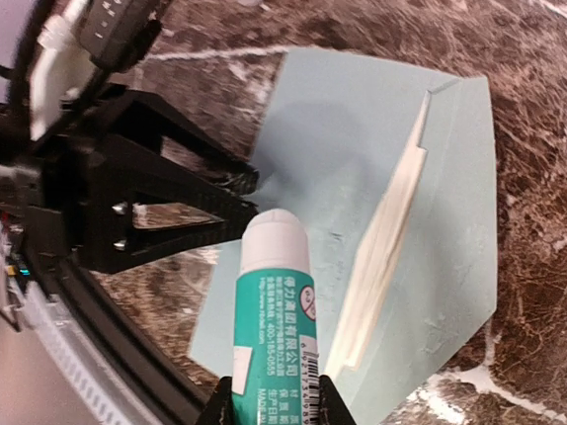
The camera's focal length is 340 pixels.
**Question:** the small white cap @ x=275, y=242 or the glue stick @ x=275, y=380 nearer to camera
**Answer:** The glue stick.

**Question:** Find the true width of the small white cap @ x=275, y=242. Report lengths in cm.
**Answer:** 1.9 cm.

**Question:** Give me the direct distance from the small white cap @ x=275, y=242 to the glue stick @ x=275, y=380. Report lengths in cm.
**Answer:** 3.8 cm.

